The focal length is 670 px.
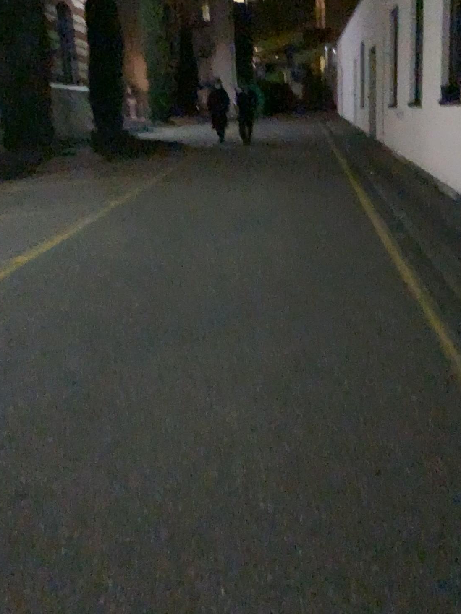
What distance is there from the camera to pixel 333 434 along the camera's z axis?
113 inches

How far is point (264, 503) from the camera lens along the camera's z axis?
2412mm

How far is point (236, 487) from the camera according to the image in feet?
8.23

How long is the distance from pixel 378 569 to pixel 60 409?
172 centimetres

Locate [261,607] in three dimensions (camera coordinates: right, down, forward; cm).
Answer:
(9, 85, 193)

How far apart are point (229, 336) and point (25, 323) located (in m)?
1.39

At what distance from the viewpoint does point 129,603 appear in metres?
1.96

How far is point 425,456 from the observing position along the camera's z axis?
8.78 ft

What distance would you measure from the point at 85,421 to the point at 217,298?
1902mm

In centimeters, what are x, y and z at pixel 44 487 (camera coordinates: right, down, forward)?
(-69, 67, 256)

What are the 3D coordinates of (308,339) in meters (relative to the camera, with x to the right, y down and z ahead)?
(0.46, 0.19, 3.98)

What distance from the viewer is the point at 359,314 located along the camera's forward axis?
4.36m

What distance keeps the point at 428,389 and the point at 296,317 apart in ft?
4.17

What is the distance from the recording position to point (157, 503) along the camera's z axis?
2434 millimetres

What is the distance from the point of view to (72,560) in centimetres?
216

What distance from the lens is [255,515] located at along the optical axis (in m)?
2.34
